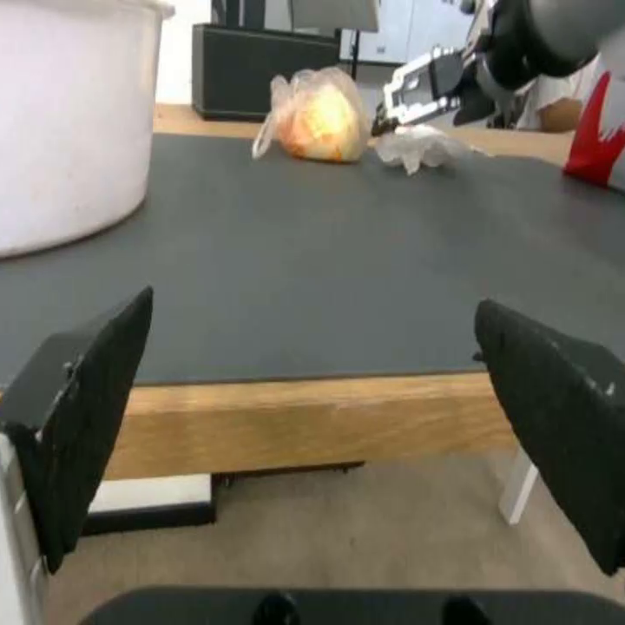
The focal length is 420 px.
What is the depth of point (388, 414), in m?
0.147
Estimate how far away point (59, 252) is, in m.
0.206
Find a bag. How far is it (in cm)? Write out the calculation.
Pixel: (316, 118)
Endpoints: (270, 112), (364, 116)
Span in the image = sqrt((364 - 270)^2 + (116 - 112)^2) = 94 px
Physical span ≈ 9.8 cm
Depth = focal length * physical span / span in the image = 420 * 9.8 / 94 = 43.8 cm
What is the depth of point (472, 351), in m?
0.169
